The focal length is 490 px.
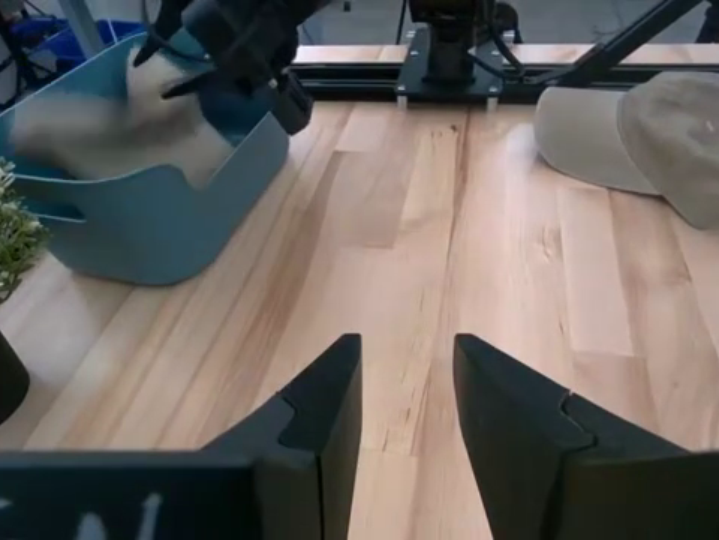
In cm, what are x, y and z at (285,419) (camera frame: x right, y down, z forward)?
(-1.0, 2.1, 6.8)

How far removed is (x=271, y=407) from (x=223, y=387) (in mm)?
274

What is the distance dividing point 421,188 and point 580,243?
15.4 cm

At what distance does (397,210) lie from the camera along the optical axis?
0.45 metres

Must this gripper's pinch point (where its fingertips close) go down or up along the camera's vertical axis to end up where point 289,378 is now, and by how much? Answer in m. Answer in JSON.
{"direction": "down", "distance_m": 0.053}

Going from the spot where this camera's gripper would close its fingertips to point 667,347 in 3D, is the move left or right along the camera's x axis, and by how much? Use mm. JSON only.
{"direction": "right", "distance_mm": 194}

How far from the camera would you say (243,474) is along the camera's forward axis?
0.116 ft

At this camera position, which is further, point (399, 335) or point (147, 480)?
point (399, 335)

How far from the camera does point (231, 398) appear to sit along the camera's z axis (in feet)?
1.05

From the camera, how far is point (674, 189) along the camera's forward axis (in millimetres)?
417

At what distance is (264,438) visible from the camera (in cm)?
6.2

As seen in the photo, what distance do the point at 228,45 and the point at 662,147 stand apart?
37.4 centimetres

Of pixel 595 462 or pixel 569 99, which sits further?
pixel 569 99

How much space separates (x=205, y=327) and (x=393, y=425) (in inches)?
6.41

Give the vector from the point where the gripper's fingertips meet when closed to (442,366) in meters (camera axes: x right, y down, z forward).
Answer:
(0.044, 0.045, 0.214)

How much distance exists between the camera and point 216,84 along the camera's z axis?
381 millimetres

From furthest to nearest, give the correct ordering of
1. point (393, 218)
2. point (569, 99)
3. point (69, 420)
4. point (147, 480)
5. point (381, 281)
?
1. point (569, 99)
2. point (393, 218)
3. point (381, 281)
4. point (69, 420)
5. point (147, 480)

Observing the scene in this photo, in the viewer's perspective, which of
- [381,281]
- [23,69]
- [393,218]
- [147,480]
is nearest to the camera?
[147,480]

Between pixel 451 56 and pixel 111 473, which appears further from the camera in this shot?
pixel 451 56

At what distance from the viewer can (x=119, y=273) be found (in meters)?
0.40

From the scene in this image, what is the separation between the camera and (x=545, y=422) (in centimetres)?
6.5

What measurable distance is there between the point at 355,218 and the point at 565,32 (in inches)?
100.02

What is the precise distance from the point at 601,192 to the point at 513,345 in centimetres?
20.4

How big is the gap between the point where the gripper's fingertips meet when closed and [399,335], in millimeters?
239

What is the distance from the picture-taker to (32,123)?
0.41 metres

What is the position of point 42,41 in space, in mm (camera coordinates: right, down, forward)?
(-1743, -1258, 2681)

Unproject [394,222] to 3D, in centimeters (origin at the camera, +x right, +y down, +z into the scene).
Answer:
(3.2, -4.2, 43.9)
